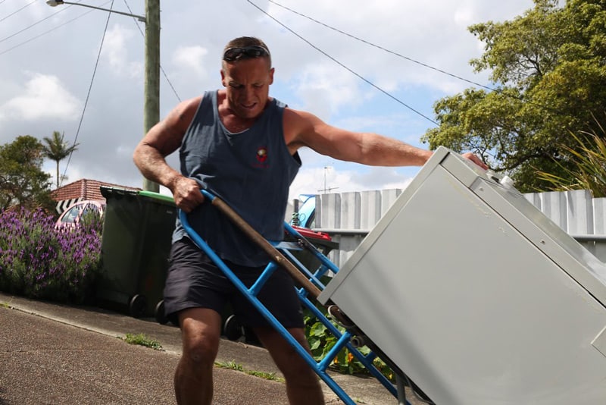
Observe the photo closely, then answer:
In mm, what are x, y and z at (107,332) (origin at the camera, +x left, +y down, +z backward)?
(1596, 1059, -5492)

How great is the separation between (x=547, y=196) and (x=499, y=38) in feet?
67.8

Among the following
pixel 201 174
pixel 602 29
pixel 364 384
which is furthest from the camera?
pixel 602 29

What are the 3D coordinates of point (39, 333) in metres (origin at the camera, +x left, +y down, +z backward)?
(1.88, 0.93, -4.81)

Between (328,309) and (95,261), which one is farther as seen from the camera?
(95,261)

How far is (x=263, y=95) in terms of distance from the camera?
289 centimetres

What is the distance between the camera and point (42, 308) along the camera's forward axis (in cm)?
630

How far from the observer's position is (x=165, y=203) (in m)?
6.79

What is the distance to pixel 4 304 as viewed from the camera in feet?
19.2

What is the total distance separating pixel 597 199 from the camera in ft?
23.1

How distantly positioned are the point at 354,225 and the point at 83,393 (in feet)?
18.7

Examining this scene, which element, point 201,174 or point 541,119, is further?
point 541,119

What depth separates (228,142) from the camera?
283cm

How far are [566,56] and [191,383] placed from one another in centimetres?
2396

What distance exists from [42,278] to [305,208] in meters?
3.84

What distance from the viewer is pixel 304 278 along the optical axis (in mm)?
2453

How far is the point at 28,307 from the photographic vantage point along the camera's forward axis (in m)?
6.14

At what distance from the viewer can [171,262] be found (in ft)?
9.55

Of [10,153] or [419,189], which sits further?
[10,153]

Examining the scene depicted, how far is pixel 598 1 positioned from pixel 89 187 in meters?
26.2

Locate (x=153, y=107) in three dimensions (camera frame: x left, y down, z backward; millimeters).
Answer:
(2369, -1505, -10672)

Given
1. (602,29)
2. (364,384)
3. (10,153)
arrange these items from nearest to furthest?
(364,384) → (602,29) → (10,153)

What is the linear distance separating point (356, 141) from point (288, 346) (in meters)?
0.90
